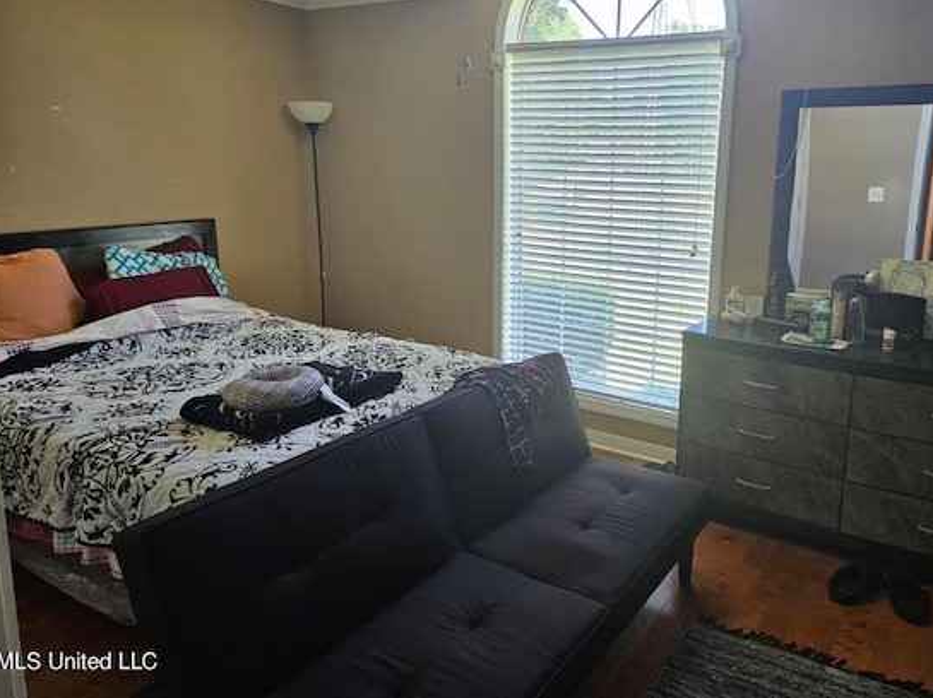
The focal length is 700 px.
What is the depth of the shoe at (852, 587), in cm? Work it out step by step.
Opposite edges: (827, 583), (884, 583)
Actual span across the line of sight ~ 20.4 cm
Span in pixels = 884 - 827 = 57 px
Depth = focal length * actual span / span in pixels = 700 * 20.4 / 57 = 250.5 cm
